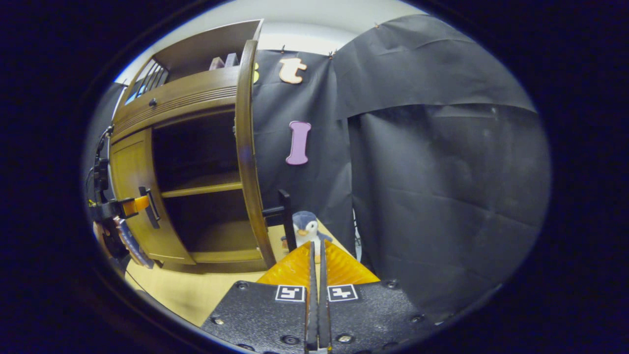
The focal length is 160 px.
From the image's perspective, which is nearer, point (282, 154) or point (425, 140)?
point (425, 140)

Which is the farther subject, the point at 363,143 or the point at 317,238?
the point at 363,143

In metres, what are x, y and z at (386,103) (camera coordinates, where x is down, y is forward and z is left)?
(-0.384, 0.565, -0.310)

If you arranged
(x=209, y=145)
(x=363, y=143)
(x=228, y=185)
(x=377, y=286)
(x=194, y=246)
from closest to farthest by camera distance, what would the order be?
(x=377, y=286)
(x=228, y=185)
(x=194, y=246)
(x=209, y=145)
(x=363, y=143)

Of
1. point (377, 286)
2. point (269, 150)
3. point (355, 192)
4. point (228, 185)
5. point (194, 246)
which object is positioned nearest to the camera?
point (377, 286)

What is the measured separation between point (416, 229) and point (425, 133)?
43.7cm

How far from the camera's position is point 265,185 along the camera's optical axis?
1.00 meters

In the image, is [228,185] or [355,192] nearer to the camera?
[228,185]

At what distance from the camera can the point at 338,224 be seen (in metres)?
1.20

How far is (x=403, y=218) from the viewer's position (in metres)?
0.59

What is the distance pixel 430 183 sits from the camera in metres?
0.47

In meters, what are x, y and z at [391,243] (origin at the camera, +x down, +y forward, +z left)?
(0.347, 0.655, -0.374)

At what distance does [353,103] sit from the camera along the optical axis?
78.6 centimetres

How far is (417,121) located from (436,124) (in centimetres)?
8.5

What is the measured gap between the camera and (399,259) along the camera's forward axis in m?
0.61

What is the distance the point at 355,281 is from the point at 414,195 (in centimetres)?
59.6

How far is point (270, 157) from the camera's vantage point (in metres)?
0.96

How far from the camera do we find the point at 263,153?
0.93m

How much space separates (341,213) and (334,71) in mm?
1281

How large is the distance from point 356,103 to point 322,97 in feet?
1.14

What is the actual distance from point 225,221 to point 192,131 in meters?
0.52

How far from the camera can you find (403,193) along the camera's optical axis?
587mm

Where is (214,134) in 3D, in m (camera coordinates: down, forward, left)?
(-0.229, 0.567, 0.446)
